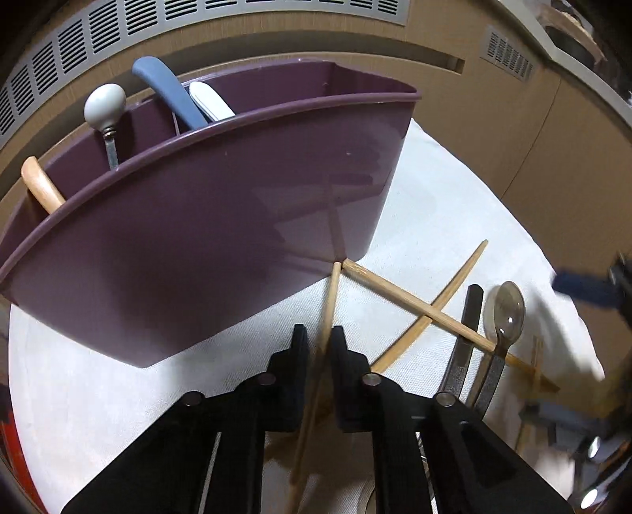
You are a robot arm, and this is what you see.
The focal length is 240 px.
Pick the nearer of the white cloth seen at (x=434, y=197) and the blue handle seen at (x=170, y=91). Pretty sure it's the blue handle.
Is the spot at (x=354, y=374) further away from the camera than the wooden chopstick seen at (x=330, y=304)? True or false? false
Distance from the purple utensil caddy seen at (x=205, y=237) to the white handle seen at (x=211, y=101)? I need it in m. Roughly 0.069 meters.
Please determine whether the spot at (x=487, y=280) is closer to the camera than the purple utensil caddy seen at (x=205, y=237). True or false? false
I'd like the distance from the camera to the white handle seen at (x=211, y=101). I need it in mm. It's about 83 millimeters away.
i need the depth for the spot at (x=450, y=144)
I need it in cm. Close to 39.6 centimeters.
